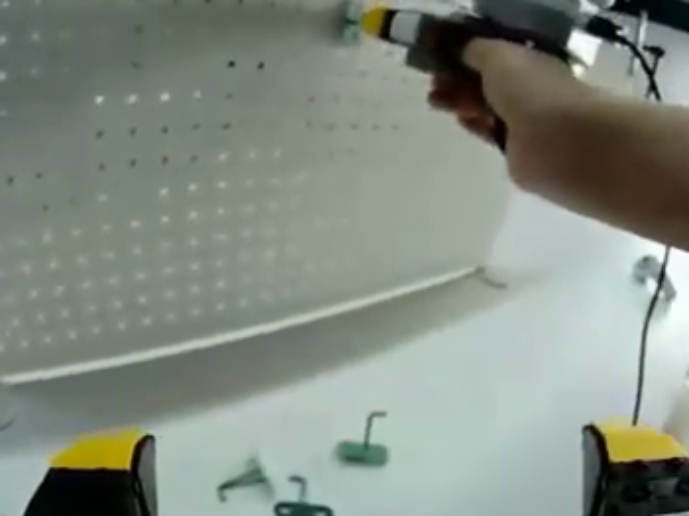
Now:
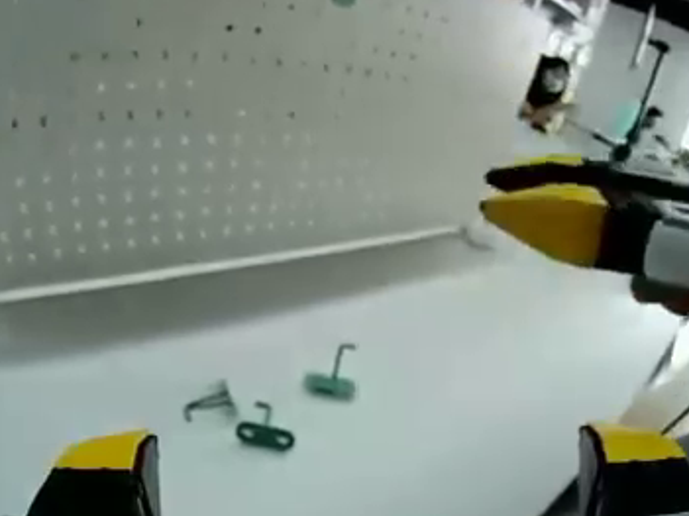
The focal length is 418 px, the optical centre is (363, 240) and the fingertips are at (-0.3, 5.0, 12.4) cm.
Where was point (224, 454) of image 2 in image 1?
out of view
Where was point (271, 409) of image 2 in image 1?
[306, 484]
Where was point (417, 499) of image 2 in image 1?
out of view
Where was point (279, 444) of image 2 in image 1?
out of view
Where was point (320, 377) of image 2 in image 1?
[352, 445]
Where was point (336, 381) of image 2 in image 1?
[368, 448]
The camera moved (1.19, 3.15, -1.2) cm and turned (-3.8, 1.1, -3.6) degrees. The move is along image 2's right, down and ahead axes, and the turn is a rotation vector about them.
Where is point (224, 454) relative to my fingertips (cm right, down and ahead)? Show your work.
Same point in image 1: out of view, so can't triangulate
Depth by eye: about 26.7 cm
Right of the camera: about -10.3 cm
Down from the camera: about 15.8 cm
Offset = (right, down, depth) - fingertips = (-10.3, 15.8, 26.7) - (-0.3, 5.0, 12.4) = (-10.0, 10.8, 14.3) cm
Between the fingers? no
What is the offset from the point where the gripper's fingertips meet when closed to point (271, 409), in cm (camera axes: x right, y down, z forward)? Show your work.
Same point in image 1: (306, 484)
Lens distortion: too large to triangulate
Depth by eye: about 31.1 cm
Right of the camera: about -7.4 cm
Down from the camera: about 13.7 cm
Offset = (right, down, depth) - fingertips = (-7.4, 13.7, 31.1) - (-0.3, 5.0, 12.4) = (-7.1, 8.7, 18.7) cm
Between the fingers? no
